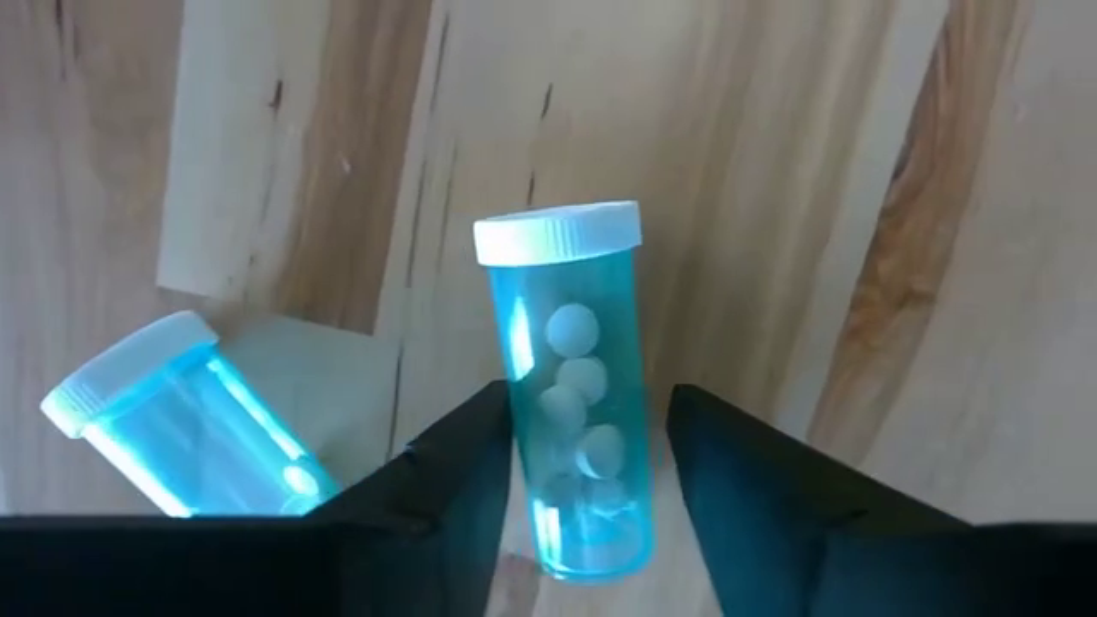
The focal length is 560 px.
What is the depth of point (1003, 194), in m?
0.100
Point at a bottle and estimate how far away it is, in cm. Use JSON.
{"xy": [554, 251], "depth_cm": 8.3}
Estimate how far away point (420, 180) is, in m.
0.103
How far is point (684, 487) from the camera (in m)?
0.099
